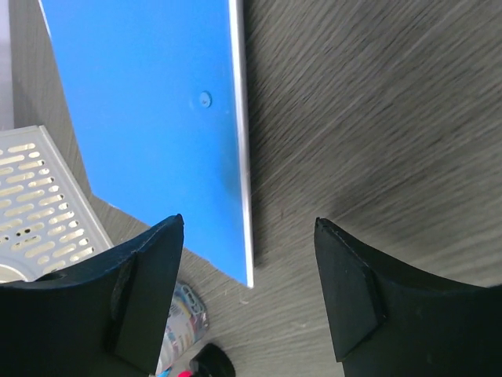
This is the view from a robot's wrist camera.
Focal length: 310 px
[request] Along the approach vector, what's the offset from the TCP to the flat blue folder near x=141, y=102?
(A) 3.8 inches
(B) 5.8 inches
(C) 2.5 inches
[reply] A
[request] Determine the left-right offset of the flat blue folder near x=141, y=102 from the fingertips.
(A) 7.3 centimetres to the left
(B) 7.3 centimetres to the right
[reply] A
